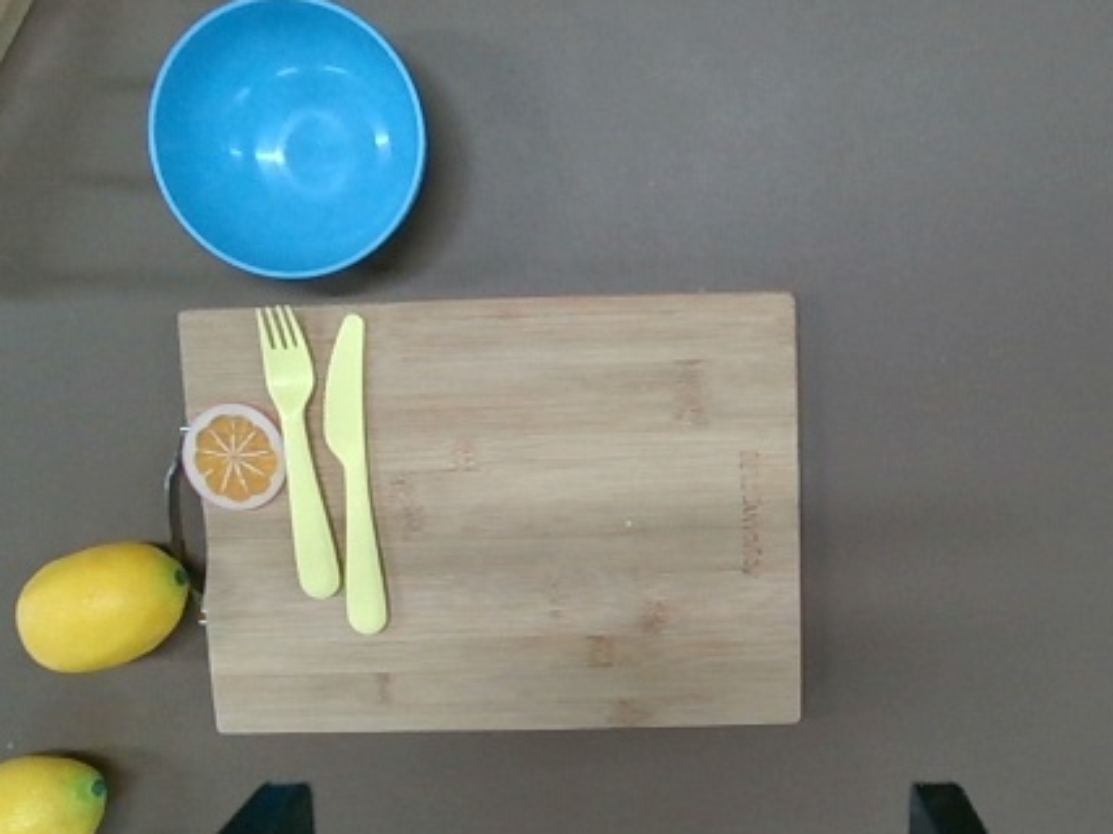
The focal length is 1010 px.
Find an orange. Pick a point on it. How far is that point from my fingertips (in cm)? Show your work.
Where the fingertips would meet: at (614, 805), depth ~ 16.4 cm
Orange: at (233, 444), depth ~ 54.1 cm
Ahead = object depth - fingertip depth = 54.1 - 16.4 = 37.7 cm
Right of the fingertips ~ -22.9 cm
Down from the fingertips ~ -5.1 cm
Straight-line distance = sqrt(ahead**2 + right**2 + down**2) = sqrt(37.7**2 + (-22.9)**2 + (-5.1)**2) = 44.4 cm
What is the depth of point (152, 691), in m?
0.58
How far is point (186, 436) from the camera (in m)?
0.54
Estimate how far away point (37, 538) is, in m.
0.57
